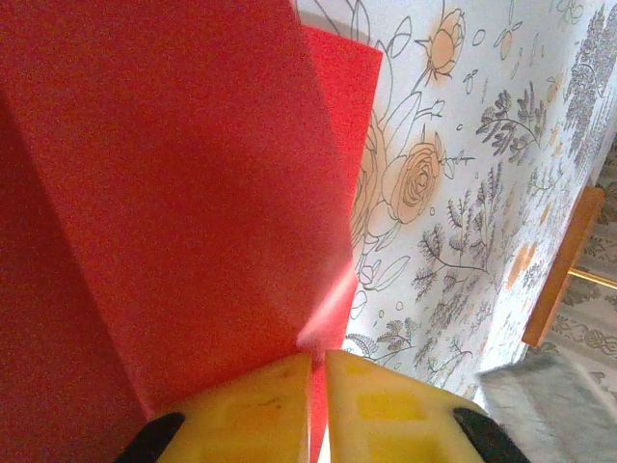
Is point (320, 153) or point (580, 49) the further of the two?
point (580, 49)

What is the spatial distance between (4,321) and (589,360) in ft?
2.54

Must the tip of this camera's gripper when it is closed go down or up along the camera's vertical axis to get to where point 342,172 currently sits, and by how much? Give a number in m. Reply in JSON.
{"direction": "up", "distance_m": 0.047}

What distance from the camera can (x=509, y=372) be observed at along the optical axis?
9.9cm

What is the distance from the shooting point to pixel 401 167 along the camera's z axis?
0.11 metres

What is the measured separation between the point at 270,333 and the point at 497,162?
14.1 cm

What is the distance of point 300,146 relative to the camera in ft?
0.23

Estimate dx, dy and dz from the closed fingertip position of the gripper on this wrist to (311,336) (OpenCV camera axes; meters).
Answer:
(-0.002, -0.008, 0.000)

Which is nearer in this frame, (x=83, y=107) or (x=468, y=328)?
(x=83, y=107)

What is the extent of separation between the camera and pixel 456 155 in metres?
0.13

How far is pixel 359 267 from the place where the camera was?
0.11m

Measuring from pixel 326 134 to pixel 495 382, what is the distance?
0.08 metres

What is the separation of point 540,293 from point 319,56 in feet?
1.70

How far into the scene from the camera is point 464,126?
0.13 metres

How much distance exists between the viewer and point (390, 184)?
0.348 feet

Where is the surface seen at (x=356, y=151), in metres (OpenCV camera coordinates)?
(0.010, -0.019, 0.087)

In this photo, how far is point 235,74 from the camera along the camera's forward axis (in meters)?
0.06

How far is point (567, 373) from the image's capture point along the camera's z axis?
0.09 m

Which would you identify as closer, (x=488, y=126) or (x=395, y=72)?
(x=395, y=72)

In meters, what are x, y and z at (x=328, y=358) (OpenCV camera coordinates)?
(0.004, 0.028, 0.085)

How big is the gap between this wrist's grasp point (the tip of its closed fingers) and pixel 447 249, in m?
0.09

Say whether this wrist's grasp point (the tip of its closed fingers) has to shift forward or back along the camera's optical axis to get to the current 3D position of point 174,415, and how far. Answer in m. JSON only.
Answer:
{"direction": "back", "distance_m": 0.031}

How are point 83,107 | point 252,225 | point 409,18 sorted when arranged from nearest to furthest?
point 83,107 < point 252,225 < point 409,18

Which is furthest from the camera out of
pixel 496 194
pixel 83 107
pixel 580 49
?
pixel 580 49

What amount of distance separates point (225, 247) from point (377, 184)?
0.05 metres

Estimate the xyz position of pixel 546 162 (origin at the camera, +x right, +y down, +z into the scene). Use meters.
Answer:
(0.156, -0.046, 0.248)

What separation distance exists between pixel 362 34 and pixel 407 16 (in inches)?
0.68
